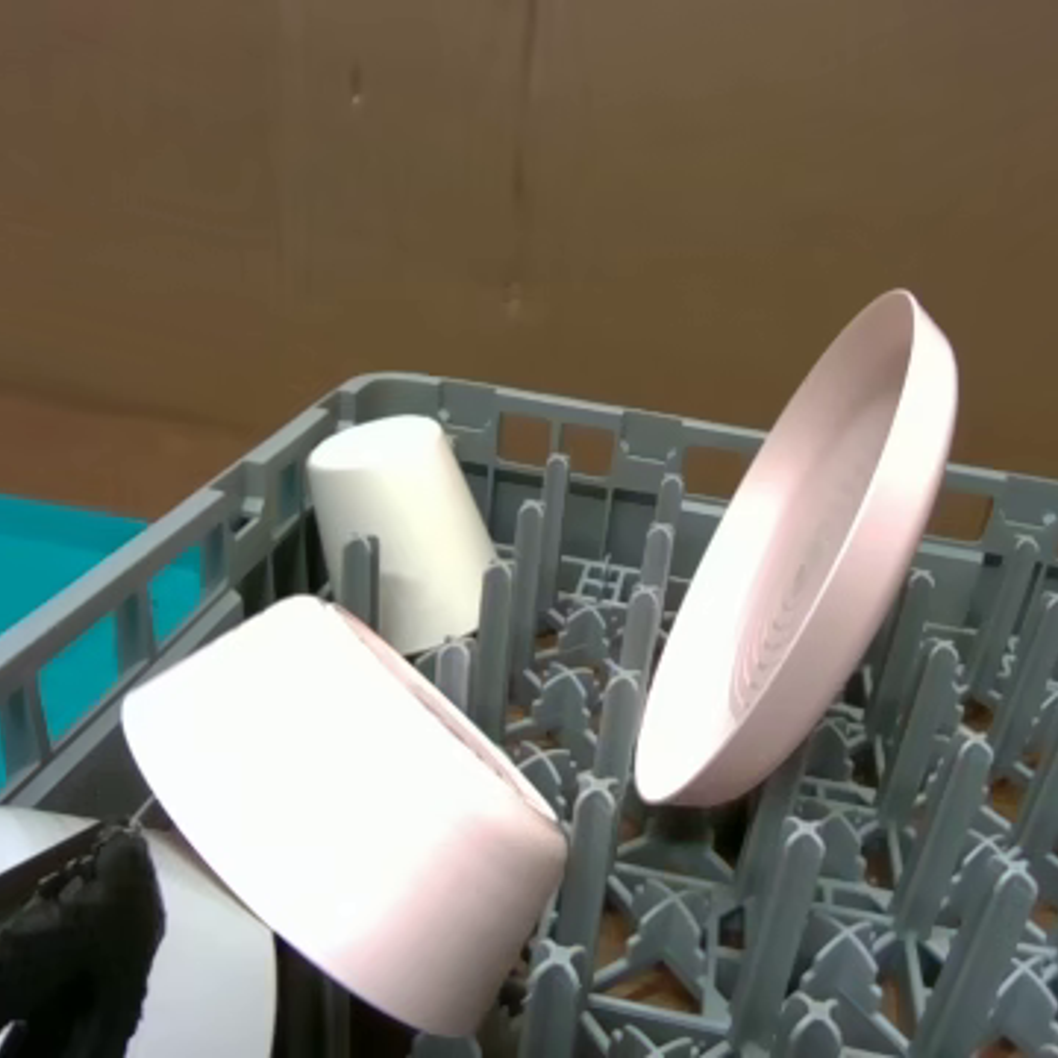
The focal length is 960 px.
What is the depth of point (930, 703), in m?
0.330
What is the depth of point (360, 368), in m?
0.628
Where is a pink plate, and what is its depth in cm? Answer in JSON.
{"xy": [830, 509], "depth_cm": 35.4}
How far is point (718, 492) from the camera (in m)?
0.509
